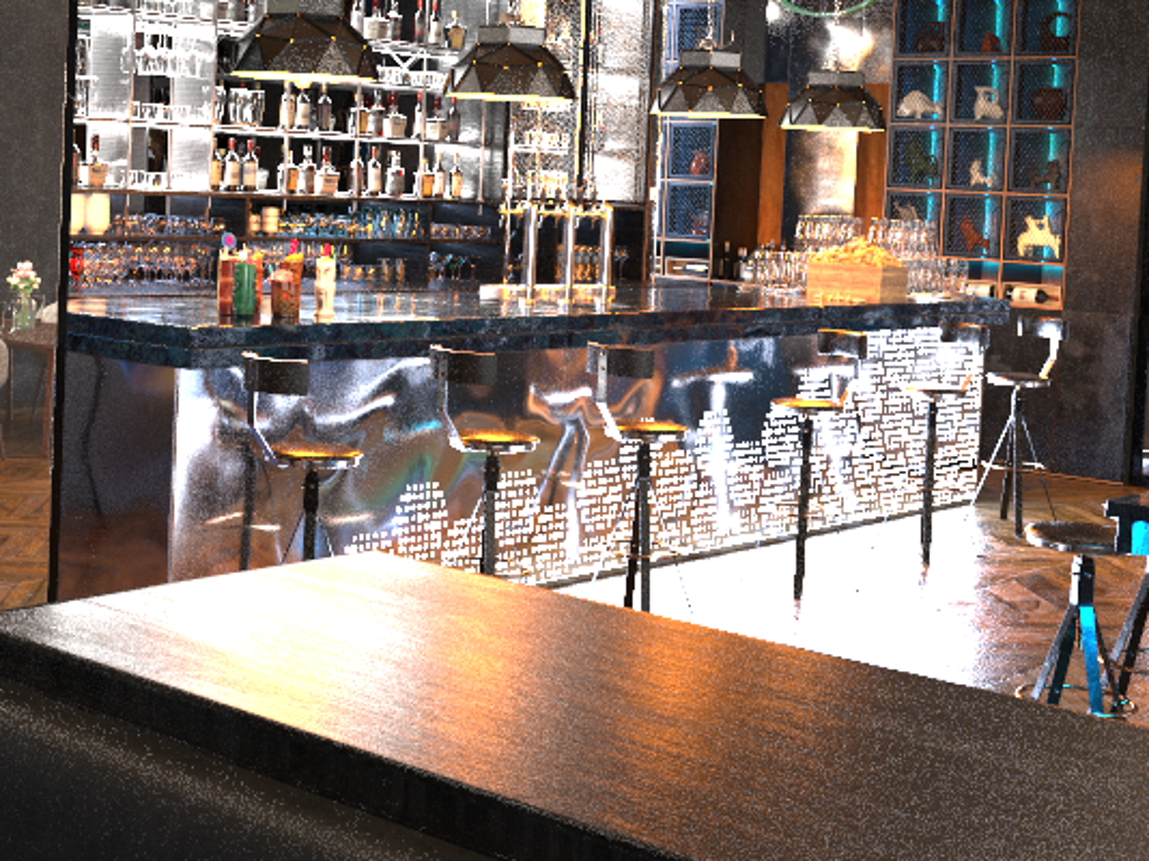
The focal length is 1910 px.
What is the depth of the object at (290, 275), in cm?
722.8
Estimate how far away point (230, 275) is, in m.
7.079
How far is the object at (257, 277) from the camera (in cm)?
724.3
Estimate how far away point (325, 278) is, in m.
7.141
